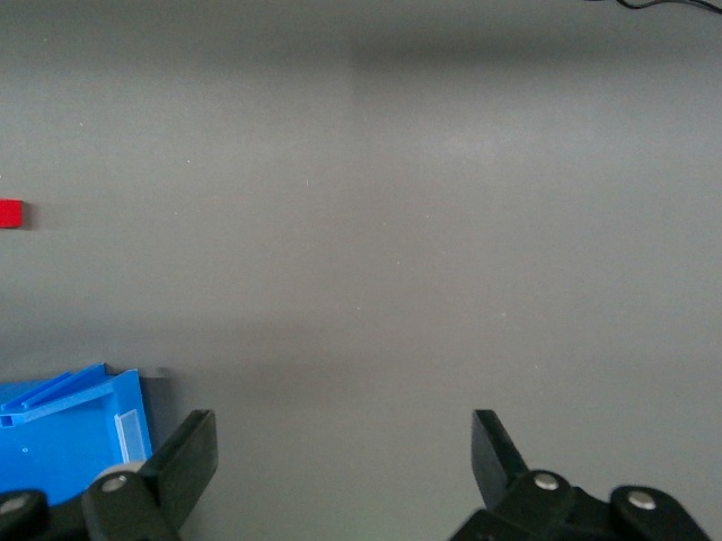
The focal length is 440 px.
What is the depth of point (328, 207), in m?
0.565
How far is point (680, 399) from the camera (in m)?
0.584
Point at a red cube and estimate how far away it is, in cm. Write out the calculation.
Pixel: (11, 207)
Opposite edges: (11, 200), (11, 228)
Size in pixels = 228 - 200 = 28 px
Physical size ~ 3.8 cm
Distance = focal length * physical size / size in pixels = 440 * 3.8 / 28 = 59.7 cm
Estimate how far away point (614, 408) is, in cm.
59.0
